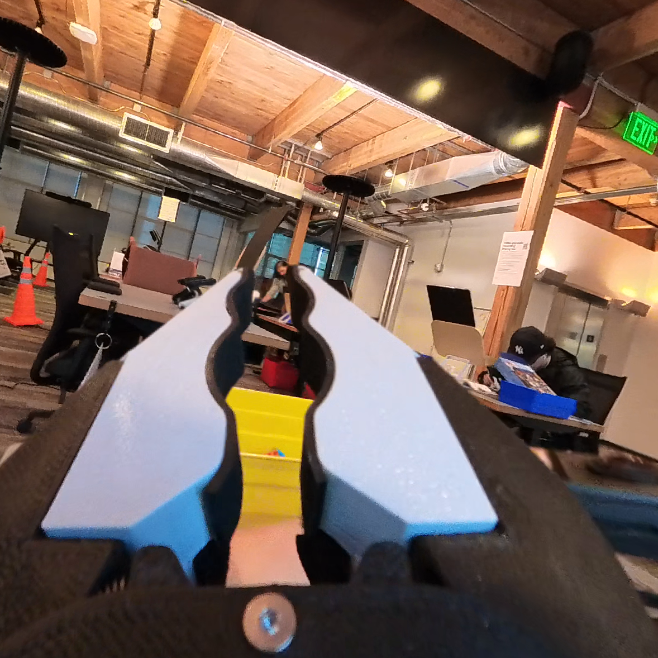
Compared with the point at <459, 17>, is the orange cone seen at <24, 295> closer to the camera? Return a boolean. False
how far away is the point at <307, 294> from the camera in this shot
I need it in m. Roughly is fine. 0.1 m
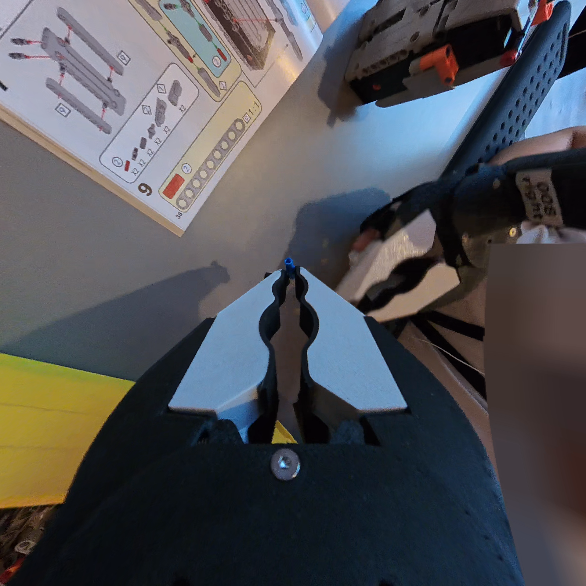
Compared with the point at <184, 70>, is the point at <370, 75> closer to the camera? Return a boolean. False
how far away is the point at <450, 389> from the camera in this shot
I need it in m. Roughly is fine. 0.3 m
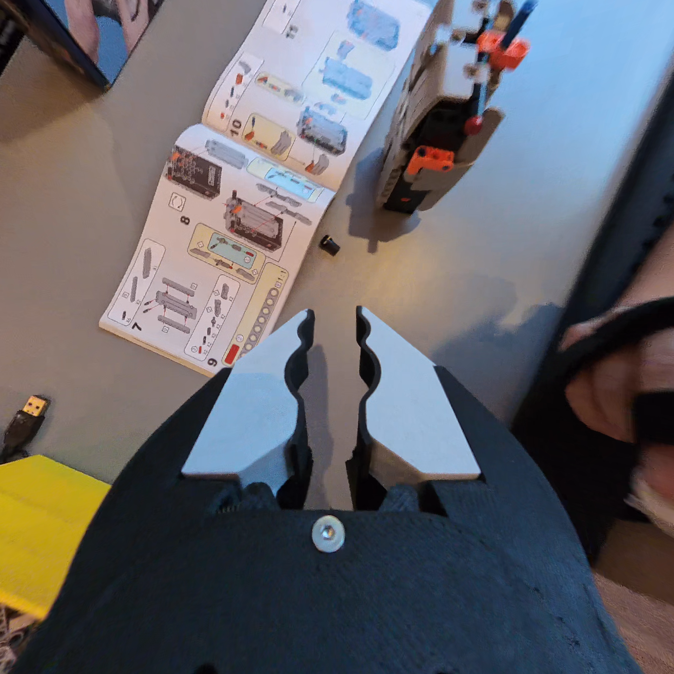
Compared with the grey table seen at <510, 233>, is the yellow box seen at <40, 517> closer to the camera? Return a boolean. True
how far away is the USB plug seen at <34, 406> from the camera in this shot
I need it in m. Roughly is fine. 0.2 m
